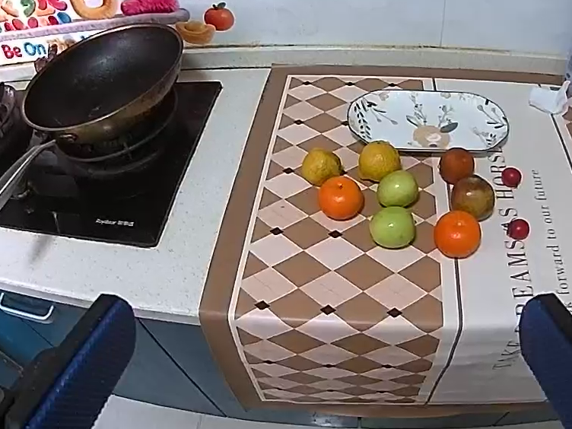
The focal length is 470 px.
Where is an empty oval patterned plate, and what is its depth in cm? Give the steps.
Location: (427, 120)
Opposite edges: (346, 117), (509, 125)
Size in the image = √((509 − 346)² + (125 − 117)²) = 163 px
Real size ≈ 28.7 cm
Distance from the camera = focal length × real size / size in the image = 470 × 28.7 / 163 = 82.8 cm
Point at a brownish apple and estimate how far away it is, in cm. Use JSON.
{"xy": [472, 195], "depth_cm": 63.2}
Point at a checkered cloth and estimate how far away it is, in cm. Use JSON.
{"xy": [338, 296], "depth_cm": 58.1}
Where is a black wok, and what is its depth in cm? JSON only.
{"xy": [102, 84], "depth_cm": 82.3}
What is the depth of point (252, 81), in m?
0.93
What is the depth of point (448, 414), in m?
0.76
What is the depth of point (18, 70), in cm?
101.3
